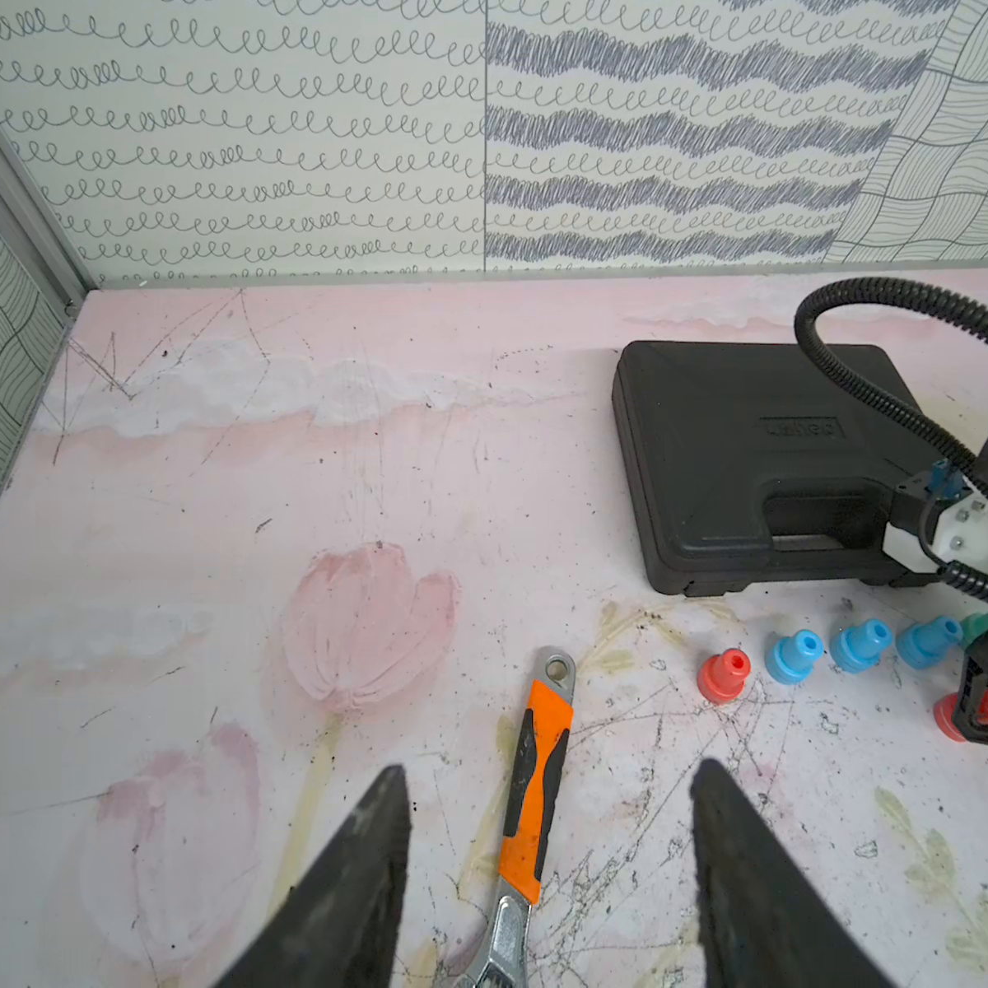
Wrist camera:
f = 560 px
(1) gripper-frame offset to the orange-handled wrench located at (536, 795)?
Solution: 8 millimetres to the left, 191 millimetres down and 134 millimetres forward.
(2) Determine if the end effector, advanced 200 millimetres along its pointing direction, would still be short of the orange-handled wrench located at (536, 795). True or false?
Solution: False.
